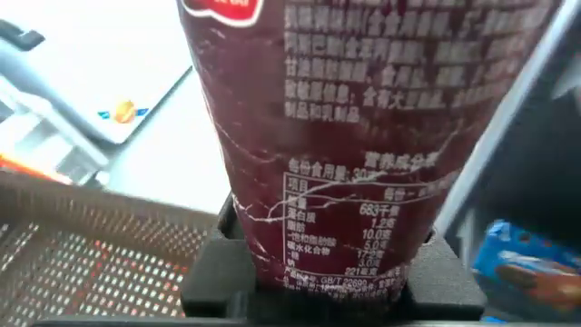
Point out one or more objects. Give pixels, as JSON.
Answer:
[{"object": "can", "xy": [354, 135]}]

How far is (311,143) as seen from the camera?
0.042 metres

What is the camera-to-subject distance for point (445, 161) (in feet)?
0.145

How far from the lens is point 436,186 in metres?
0.047

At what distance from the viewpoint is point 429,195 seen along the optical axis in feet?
0.157

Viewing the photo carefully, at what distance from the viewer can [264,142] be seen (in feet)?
0.146
